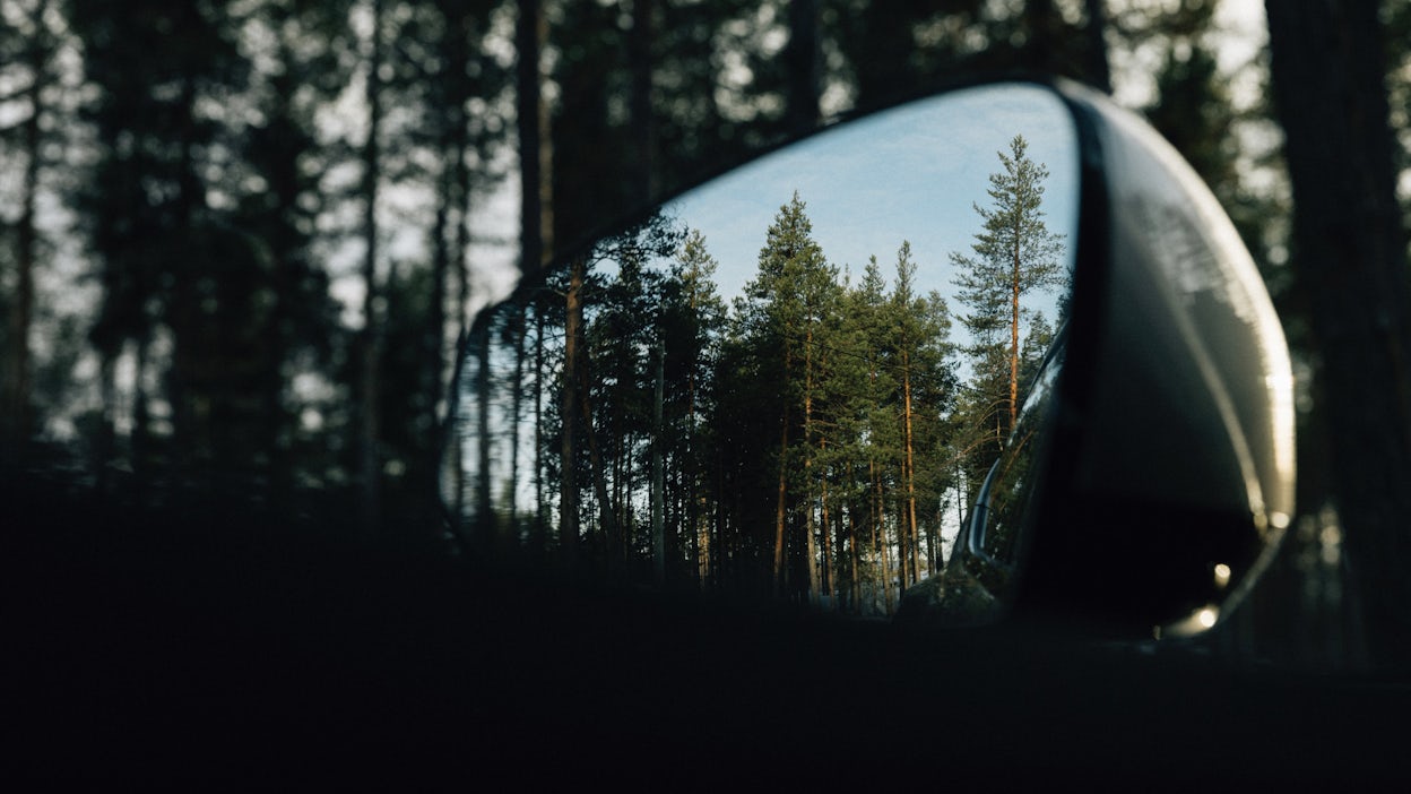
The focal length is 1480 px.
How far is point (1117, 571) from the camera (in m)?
0.36
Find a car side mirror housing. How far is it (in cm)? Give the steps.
Pixel: (880, 385)
Opposite edges: (456, 406), (1289, 363)
Size in the image = sqrt((1289 - 456)^2 + (406 - 363)^2) = 834 px
Real size ≈ 22.5 cm
Depth = focal length * real size / size in the image = 1480 * 22.5 / 834 = 39.9 cm
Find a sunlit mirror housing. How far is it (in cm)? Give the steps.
Pixel: (1084, 441)
Opposite edges: (449, 455), (1289, 391)
Size in the image = sqrt((1289 - 449)^2 + (455 - 391)^2) = 842 px
Real size ≈ 21.5 cm
Depth = focal length * real size / size in the image = 1480 * 21.5 / 842 = 37.8 cm
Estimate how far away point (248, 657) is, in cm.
28.9
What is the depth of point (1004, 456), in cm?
40.2
